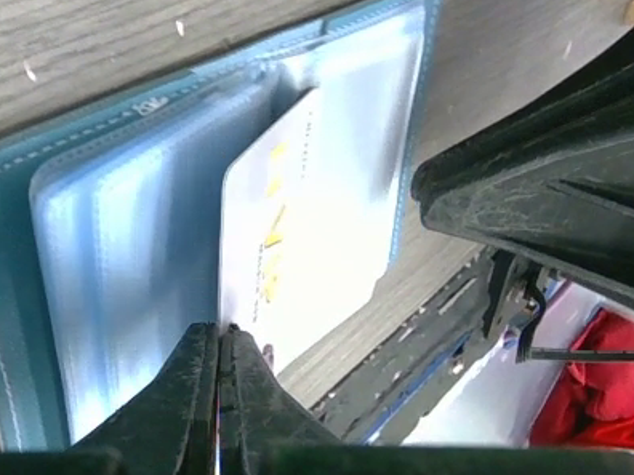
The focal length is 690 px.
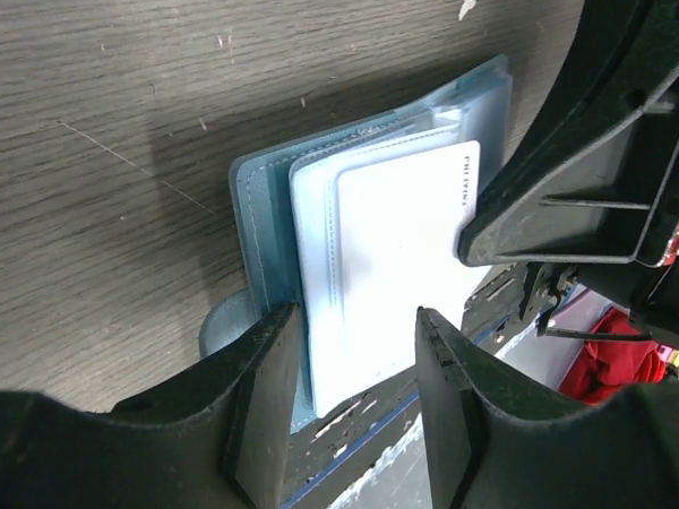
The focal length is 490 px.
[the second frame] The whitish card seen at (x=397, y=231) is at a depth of 15.6 cm.
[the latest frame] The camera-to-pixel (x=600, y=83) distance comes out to 17.5 cm.
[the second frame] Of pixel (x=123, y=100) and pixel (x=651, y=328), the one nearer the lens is pixel (x=123, y=100).
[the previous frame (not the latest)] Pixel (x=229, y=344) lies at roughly 12.7 cm from the camera.
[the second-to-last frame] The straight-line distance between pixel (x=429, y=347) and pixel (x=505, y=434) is 36.8 cm.
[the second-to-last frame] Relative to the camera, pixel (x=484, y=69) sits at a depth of 26.8 cm.
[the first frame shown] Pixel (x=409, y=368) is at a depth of 36.2 cm.
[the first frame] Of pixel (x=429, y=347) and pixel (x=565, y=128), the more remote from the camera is pixel (x=429, y=347).
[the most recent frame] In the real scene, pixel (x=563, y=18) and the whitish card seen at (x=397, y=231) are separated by 16.8 cm, point to point.
